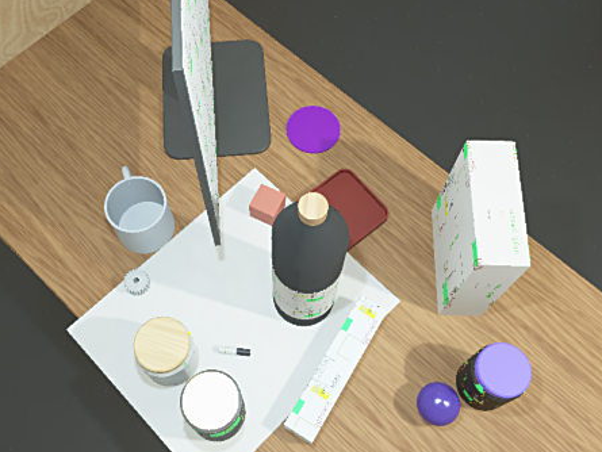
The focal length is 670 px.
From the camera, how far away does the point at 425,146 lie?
1.91m

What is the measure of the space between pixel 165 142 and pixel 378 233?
359mm

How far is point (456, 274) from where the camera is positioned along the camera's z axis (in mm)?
866

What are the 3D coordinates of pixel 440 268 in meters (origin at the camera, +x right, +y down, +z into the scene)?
(0.196, 0.060, 0.958)

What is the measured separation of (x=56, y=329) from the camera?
167.7 cm

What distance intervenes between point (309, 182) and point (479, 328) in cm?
32.9

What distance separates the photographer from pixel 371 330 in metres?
0.92

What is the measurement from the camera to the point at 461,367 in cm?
90.6

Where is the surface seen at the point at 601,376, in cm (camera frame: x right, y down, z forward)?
(40.9, 20.5, 93.8)

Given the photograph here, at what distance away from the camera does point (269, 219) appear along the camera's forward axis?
3.243ft

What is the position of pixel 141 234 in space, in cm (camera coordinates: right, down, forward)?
(-22.0, 1.2, 92.2)

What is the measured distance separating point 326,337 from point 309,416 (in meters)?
0.12

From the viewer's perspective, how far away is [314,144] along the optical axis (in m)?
1.06

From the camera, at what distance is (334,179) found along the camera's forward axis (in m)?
1.04

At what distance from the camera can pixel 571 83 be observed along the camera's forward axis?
2008mm

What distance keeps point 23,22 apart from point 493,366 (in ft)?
2.92
